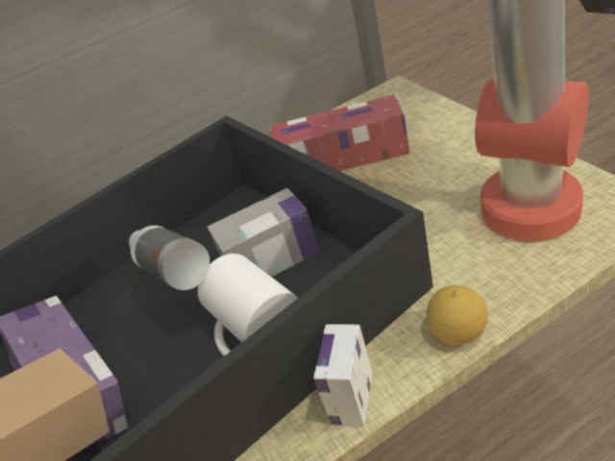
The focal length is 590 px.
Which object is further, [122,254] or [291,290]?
[122,254]

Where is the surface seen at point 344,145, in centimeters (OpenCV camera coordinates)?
(5.7, -13.0, 90.7)

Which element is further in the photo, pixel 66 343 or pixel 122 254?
pixel 122 254

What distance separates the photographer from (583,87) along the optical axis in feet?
2.10

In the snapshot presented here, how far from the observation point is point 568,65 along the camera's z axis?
8.030 ft

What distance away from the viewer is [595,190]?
0.77m

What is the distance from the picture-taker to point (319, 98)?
1.24 m

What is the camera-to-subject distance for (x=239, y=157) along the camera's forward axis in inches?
36.51

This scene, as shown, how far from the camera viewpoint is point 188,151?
34.44 inches

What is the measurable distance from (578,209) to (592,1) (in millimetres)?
341

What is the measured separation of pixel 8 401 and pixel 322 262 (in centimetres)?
40.4

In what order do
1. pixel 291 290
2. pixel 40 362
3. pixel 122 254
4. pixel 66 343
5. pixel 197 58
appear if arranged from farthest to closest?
pixel 197 58, pixel 122 254, pixel 291 290, pixel 66 343, pixel 40 362

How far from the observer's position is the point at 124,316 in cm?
79.5

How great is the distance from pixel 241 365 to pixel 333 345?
9.2 centimetres

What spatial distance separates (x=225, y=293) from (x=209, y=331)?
0.347 ft

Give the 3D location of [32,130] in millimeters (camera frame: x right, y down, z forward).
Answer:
(-457, -167, 981)

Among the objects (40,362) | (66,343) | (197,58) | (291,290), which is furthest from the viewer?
(197,58)

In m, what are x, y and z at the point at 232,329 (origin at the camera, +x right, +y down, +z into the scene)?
(-0.083, 0.109, 0.650)

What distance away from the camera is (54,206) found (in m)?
1.06

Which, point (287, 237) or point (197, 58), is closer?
point (287, 237)

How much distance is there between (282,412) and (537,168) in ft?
1.31

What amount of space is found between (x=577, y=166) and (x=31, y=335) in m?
0.73

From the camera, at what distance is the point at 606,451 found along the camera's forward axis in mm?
1262
